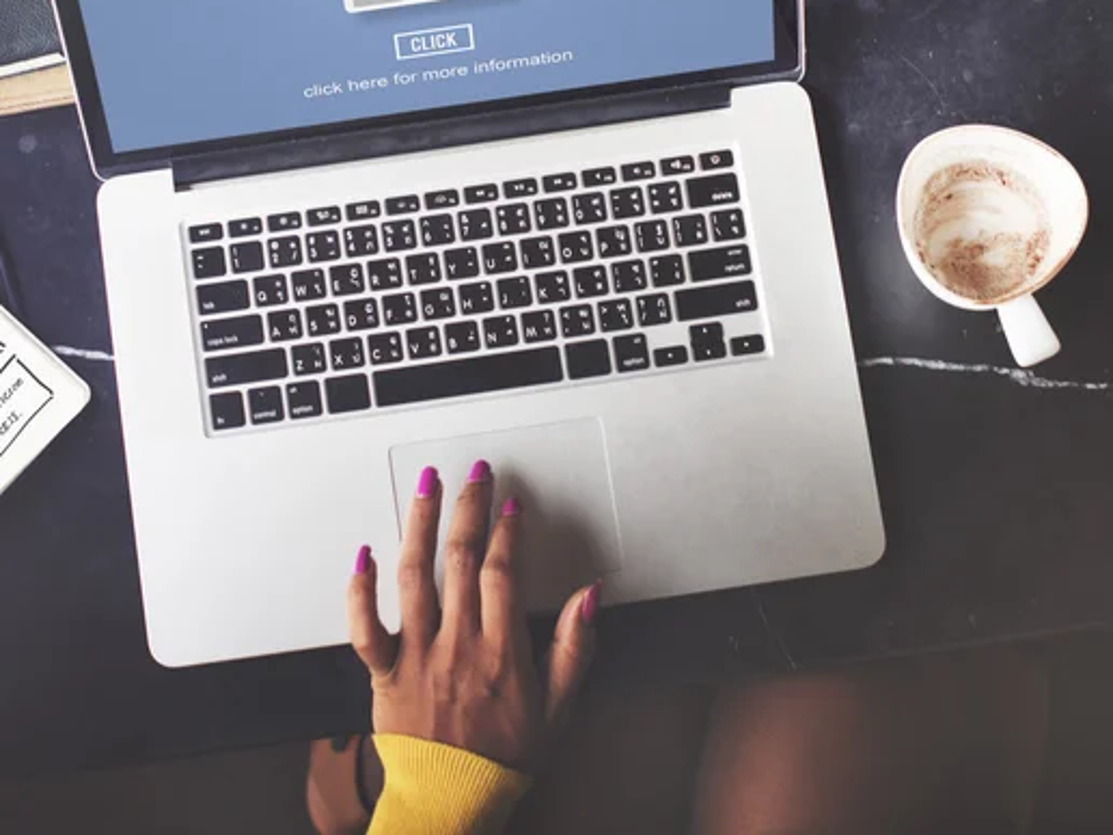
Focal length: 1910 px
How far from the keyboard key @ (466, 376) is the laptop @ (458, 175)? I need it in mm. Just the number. 98
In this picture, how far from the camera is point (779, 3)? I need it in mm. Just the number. 920
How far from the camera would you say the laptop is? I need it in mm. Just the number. 937
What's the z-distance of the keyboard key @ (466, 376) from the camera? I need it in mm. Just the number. 924
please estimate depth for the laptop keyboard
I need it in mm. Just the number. 928
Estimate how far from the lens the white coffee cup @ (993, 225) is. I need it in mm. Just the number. 941
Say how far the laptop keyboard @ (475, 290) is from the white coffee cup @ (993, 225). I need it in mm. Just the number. 256
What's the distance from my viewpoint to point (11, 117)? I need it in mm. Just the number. 973
